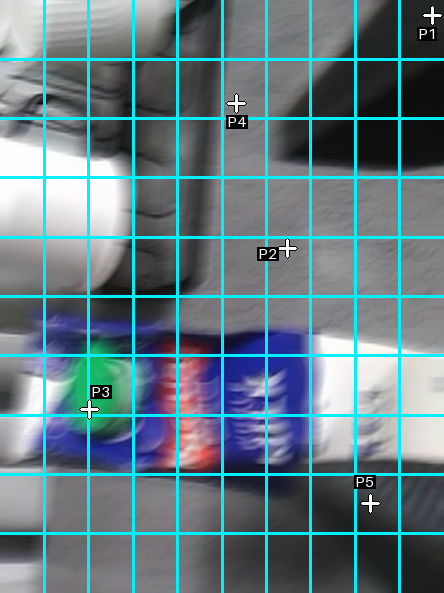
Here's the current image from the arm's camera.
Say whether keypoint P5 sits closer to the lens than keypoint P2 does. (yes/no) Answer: yes
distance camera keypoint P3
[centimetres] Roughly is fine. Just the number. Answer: 32
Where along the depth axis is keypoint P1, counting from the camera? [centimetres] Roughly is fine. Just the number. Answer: 8
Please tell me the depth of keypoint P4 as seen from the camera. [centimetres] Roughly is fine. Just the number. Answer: 63
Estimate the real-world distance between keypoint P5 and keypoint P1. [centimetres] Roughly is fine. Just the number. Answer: 5
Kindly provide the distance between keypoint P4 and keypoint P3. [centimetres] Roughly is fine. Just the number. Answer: 36
